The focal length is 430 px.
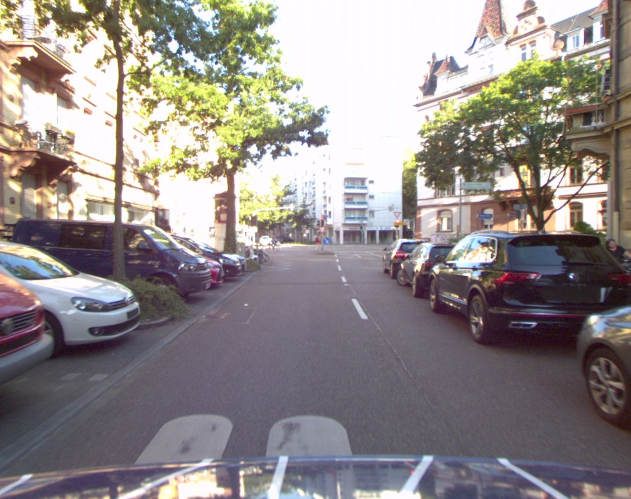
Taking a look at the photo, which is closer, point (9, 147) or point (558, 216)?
point (9, 147)

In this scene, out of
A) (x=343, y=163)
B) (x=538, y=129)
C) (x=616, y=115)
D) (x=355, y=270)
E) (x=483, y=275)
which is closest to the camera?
(x=483, y=275)

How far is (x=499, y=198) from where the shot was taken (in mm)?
38950

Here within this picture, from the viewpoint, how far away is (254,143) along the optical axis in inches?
746

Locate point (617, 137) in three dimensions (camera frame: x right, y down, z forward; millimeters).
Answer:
(8856, -3321, 13326)

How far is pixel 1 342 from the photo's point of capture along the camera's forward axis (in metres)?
3.23

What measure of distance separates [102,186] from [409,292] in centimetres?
1662

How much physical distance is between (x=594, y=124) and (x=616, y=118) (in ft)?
2.92

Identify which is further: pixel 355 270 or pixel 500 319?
pixel 355 270

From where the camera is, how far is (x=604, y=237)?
14384 millimetres

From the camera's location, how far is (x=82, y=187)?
62.6ft

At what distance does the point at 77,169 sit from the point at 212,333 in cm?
1522

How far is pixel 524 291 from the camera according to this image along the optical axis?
5655 mm

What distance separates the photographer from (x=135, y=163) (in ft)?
85.5

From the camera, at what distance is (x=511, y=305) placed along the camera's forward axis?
5607 millimetres

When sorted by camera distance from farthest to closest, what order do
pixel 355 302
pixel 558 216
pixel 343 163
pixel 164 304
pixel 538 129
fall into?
pixel 343 163 → pixel 558 216 → pixel 538 129 → pixel 355 302 → pixel 164 304

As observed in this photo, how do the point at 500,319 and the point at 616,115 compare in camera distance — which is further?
the point at 616,115

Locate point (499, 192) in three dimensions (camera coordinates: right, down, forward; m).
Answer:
(16.19, -5.13, 39.48)

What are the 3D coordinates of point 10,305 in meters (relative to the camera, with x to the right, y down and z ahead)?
(-2.83, 0.51, 3.72)

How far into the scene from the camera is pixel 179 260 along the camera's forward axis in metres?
9.88

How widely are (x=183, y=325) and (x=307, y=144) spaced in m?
14.4

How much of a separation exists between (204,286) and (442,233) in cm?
4255

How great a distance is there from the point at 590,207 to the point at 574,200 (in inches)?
54.4
